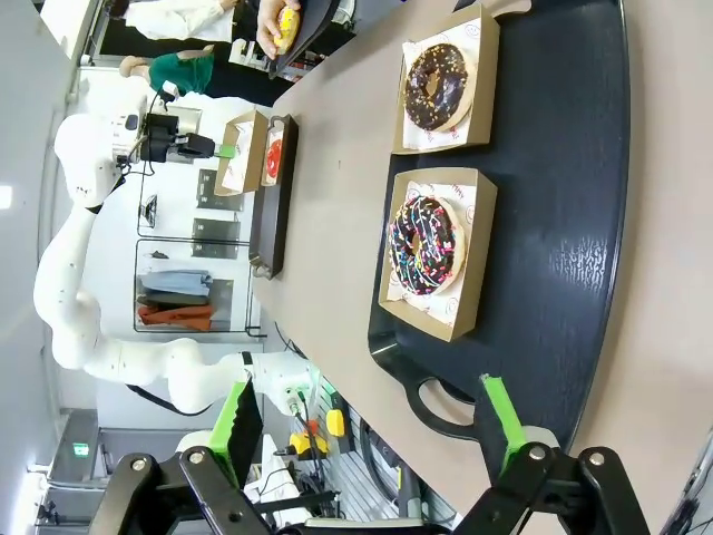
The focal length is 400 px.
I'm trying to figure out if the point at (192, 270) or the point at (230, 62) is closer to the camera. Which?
The point at (230, 62).
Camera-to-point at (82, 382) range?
12.6 feet.
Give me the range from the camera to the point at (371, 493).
2.5 feet.
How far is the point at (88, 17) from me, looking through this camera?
9.6 feet.
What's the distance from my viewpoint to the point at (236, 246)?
14.5 feet.
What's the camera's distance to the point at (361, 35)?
1.9 feet.
